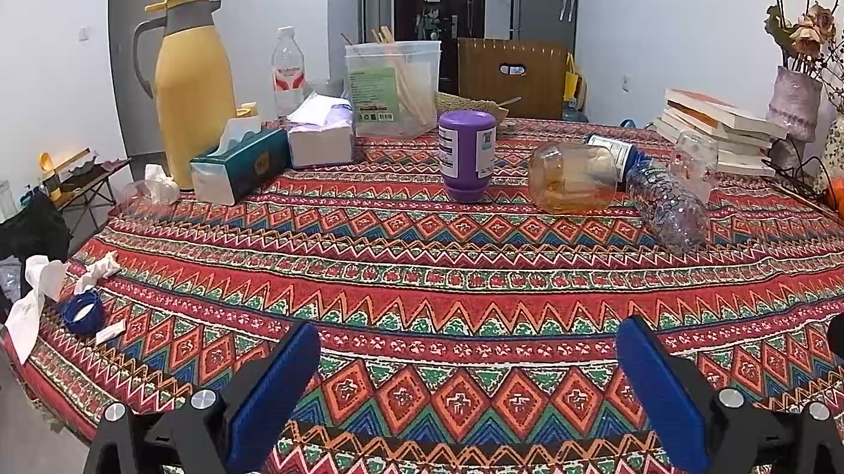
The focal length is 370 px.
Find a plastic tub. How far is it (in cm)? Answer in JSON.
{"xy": [391, 79], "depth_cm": 58.7}
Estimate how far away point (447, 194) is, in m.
0.445
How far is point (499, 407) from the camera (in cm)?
19.7
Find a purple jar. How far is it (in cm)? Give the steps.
Pixel: (468, 133)
Opposite edges: (439, 156), (494, 156)
Size in pixels = 494 - 439 = 55 px
Actual size ~ 6.0 cm
Depth = focal length * actual size / size in pixels = 370 * 6.0 / 55 = 40.4 cm
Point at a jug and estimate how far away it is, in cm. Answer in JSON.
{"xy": [191, 81], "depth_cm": 39.4}
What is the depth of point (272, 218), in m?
0.387
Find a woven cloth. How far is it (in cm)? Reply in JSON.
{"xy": [468, 411], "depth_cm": 19.5}
